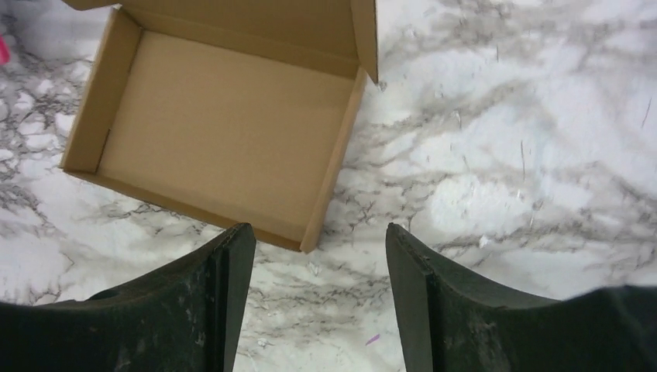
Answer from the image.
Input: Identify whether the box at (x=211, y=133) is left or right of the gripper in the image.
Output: Left
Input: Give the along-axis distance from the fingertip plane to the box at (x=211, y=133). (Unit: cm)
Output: 12.4 centimetres
